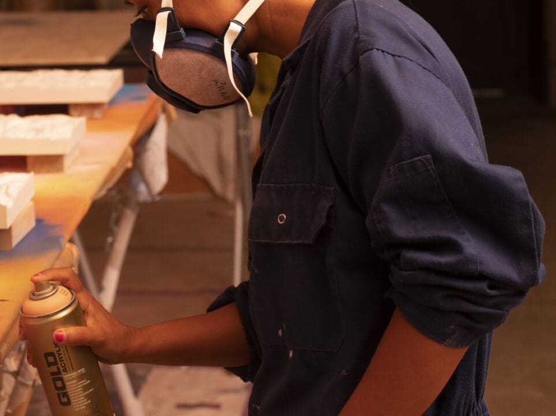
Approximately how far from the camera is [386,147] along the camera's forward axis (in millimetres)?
1078

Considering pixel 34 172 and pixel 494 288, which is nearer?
pixel 494 288

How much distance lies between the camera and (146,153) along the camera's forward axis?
2922 mm

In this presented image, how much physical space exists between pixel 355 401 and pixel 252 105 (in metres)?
3.74

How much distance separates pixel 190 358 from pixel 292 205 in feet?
1.14

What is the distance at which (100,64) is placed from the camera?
3.41m

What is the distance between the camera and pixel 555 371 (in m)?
3.54

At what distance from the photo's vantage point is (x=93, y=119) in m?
2.55

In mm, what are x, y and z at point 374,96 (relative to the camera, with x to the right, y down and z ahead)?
(90, -106, 1077)

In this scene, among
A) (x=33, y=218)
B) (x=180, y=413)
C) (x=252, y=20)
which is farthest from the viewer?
(x=180, y=413)

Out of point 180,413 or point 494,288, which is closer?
point 494,288

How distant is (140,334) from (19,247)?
317mm

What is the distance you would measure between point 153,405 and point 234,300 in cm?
190

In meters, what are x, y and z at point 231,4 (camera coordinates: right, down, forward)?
(-0.05, -0.23, 1.27)

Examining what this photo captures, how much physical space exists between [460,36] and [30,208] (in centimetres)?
657

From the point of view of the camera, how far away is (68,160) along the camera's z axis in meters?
2.12

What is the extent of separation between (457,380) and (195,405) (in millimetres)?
2126

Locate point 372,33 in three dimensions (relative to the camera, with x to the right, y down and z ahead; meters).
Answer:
(0.09, -0.17, 1.11)

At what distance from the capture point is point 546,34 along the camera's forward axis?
25.1ft

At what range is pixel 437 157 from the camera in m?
1.06

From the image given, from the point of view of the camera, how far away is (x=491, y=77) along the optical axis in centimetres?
803

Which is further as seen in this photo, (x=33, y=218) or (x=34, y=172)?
(x=34, y=172)

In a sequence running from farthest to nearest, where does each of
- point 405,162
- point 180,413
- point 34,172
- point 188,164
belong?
point 188,164, point 180,413, point 34,172, point 405,162
